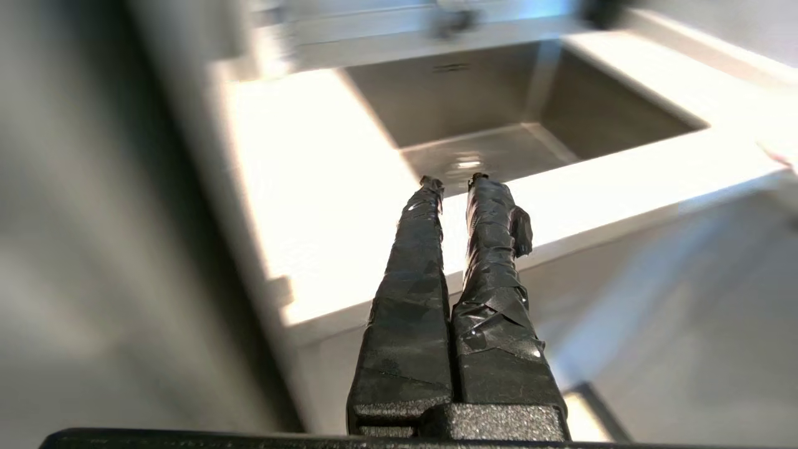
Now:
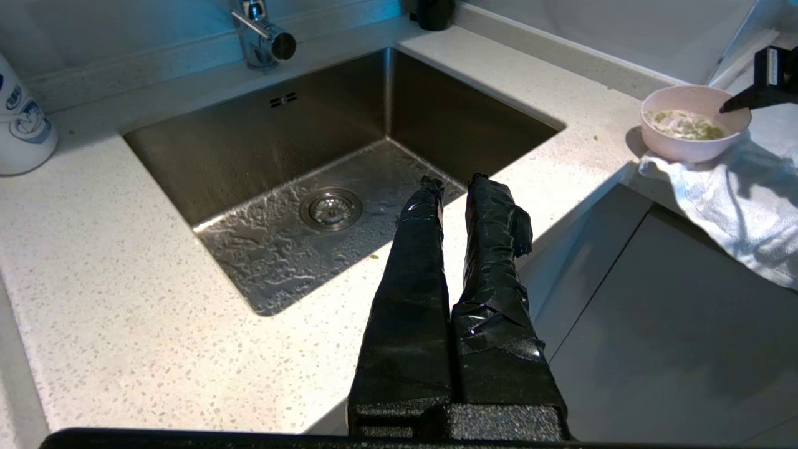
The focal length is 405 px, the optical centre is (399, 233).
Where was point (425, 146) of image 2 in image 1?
[562, 133]
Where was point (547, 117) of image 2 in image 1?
[689, 116]
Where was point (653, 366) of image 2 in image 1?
[756, 390]
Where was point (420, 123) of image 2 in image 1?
[562, 111]
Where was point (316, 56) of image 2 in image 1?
[484, 36]
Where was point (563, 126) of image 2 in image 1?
[705, 125]
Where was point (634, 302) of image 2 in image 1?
[748, 316]
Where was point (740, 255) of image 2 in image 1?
out of view
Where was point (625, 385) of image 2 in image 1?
[719, 406]
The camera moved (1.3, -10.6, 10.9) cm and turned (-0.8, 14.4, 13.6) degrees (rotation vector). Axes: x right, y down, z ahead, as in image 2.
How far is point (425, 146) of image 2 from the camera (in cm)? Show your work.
Match in image 1: (562, 133)
Lens distortion: small
With the camera's turn undone = (562, 133) rotated by (0.8, -14.4, -13.6) degrees = (427, 111)
Shift in y = 111 − 146 = -35 px
Pixels from centre = 111 − 233 = -122 px
Depth = (focal length × move down − pixels from centre × move ahead) ÷ shift = (405 × (-10.6) − (-122) × 10.9) ÷ (-35) = (-4293 − (-1329.8)) ÷ (-35) = -2963.2 ÷ (-35) = 84.7 cm
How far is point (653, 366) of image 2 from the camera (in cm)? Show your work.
Match in image 1: (756, 390)
Lens distortion: small
With the camera's turn undone = (756, 390) rotated by (0.8, -14.4, -13.6) degrees = (625, 296)
Shift in y = 296 − 366 = -70 px
Pixels from centre = 296 − 233 = 63 px
Depth = (focal length × move down − pixels from centre × move ahead) ÷ shift = (405 × (-10.6) − 63 × 10.9) ÷ (-70) = (-4293 − 686.7) ÷ (-70) = -4979.7 ÷ (-70) = 71.1 cm
